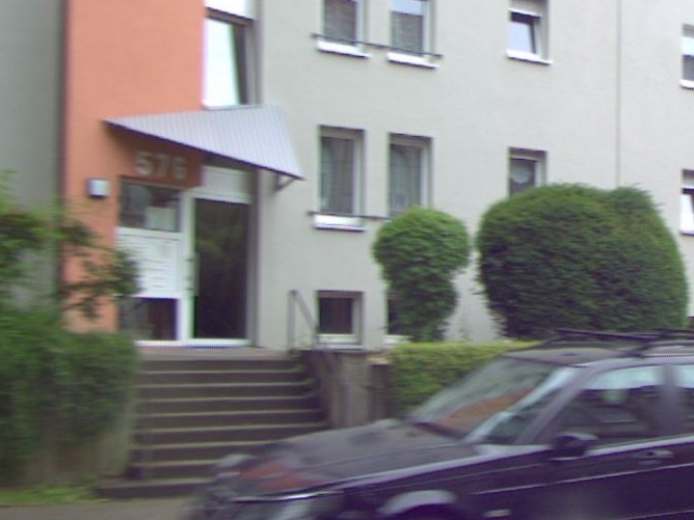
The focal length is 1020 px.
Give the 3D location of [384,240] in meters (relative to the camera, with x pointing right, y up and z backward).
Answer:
(0.52, 0.24, -13.75)

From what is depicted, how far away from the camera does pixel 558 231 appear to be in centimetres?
1350

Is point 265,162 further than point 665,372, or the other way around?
point 265,162

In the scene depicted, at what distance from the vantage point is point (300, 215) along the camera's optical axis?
645 inches

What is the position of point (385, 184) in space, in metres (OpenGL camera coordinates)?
(0.69, 1.21, -17.37)

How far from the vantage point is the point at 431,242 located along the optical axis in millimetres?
13633

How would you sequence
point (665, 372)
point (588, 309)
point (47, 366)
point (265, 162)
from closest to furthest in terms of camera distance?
point (665, 372)
point (47, 366)
point (588, 309)
point (265, 162)

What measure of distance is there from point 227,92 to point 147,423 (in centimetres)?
609

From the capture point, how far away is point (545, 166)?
17701 millimetres

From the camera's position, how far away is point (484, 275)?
13.9m

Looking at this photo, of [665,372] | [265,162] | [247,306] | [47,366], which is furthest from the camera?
[247,306]

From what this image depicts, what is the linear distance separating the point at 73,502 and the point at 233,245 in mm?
8738

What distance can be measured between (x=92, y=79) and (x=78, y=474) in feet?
18.5

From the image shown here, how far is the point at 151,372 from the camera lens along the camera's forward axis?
13.5 meters

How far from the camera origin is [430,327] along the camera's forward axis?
1387 centimetres

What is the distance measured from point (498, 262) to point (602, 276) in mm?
1416

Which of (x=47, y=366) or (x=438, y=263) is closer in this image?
(x=47, y=366)

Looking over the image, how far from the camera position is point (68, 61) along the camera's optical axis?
1469 cm

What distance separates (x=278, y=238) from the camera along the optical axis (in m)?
16.3

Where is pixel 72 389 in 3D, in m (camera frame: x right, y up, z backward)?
(-2.68, -1.28, -11.26)

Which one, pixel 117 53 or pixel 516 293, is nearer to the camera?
pixel 516 293

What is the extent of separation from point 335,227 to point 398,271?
3020 mm

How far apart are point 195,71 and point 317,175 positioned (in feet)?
8.11
